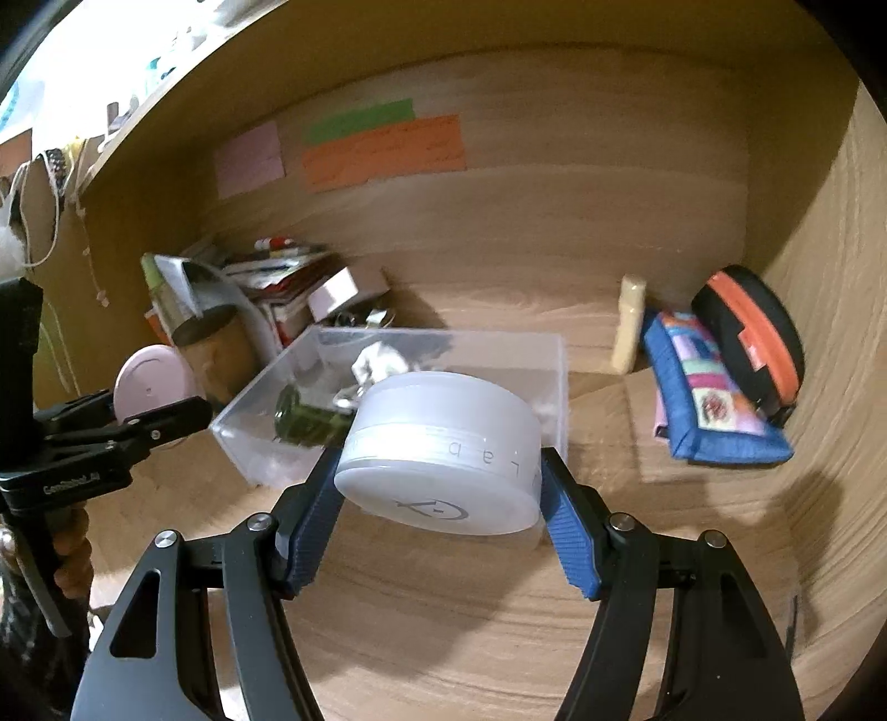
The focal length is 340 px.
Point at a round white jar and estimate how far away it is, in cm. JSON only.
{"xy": [443, 443], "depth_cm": 8.3}
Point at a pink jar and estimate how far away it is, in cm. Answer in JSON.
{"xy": [152, 382], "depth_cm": 14.6}
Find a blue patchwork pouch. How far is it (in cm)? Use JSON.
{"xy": [715, 405], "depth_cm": 19.4}
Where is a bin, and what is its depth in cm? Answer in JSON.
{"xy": [266, 389], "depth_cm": 28.6}
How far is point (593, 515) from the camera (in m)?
0.073
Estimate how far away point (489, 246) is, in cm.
36.1
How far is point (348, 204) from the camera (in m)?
0.378
